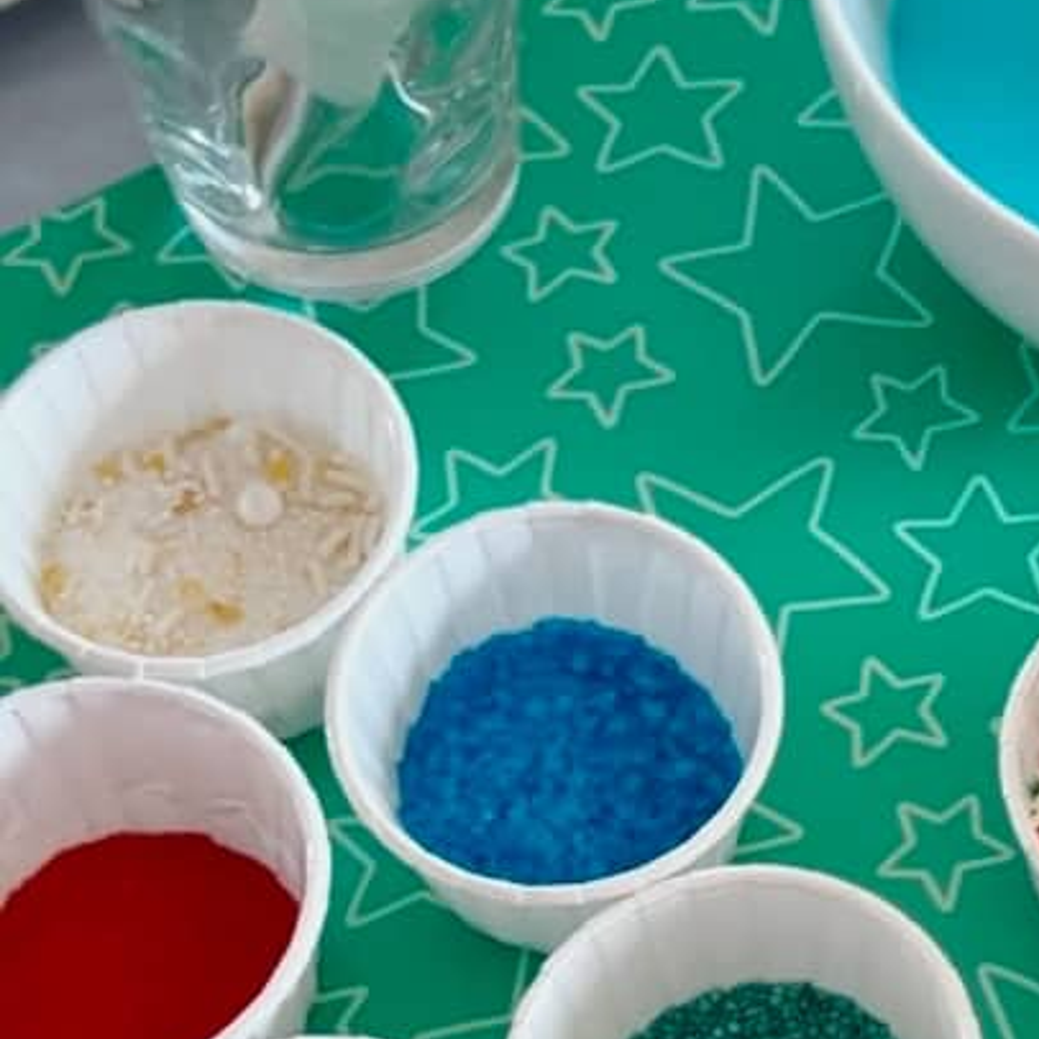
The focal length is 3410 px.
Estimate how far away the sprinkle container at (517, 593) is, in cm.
46.7
